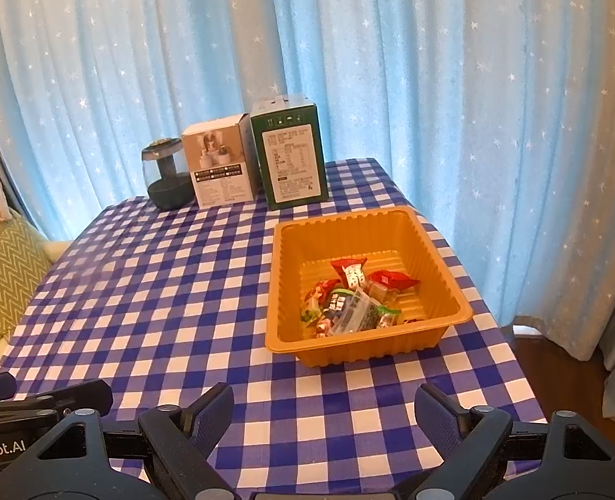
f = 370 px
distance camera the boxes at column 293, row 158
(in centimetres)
73.3
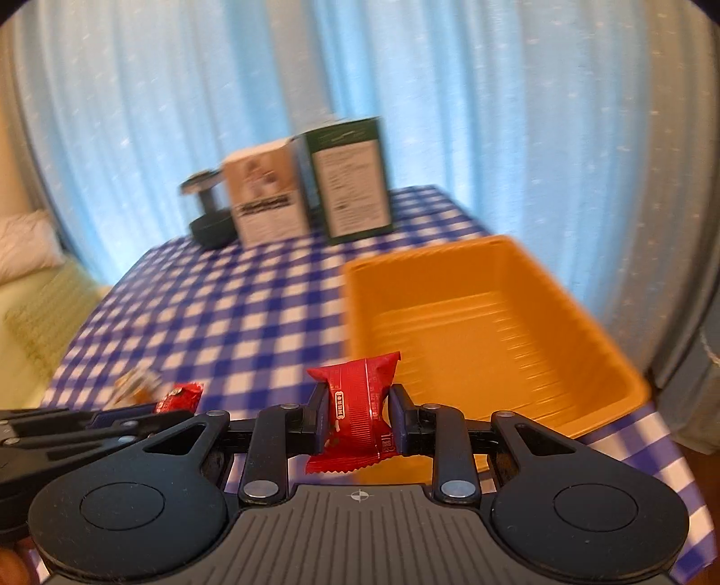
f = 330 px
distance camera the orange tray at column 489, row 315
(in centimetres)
37.3
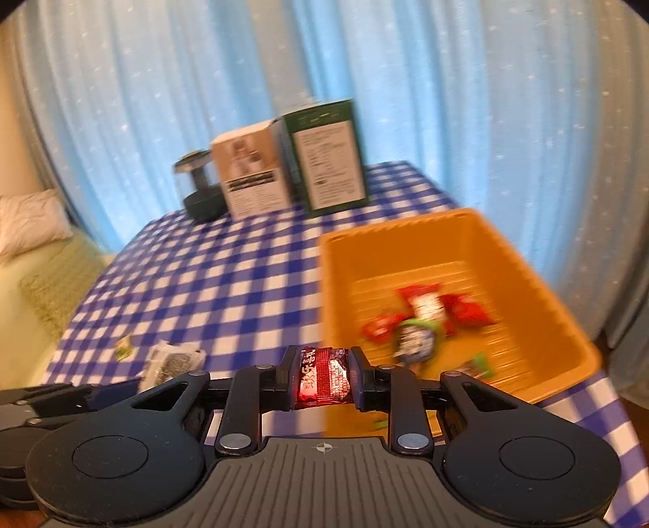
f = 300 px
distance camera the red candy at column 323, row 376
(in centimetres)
12.5
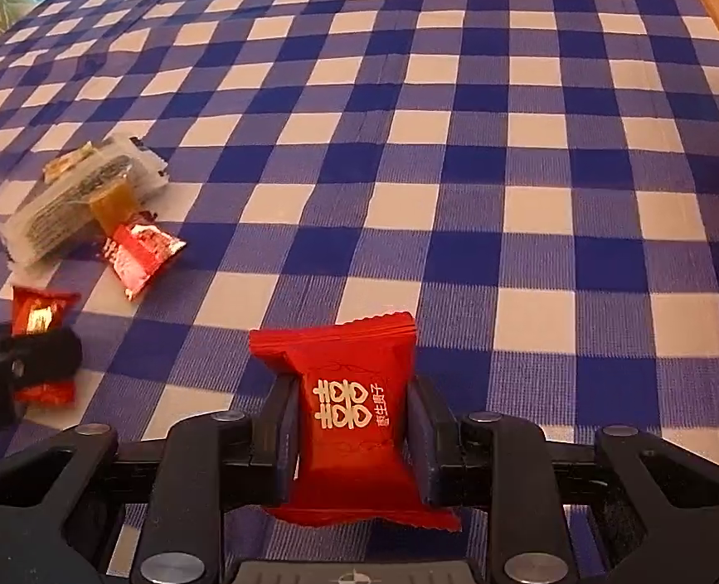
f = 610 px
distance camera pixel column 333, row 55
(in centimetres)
34.9
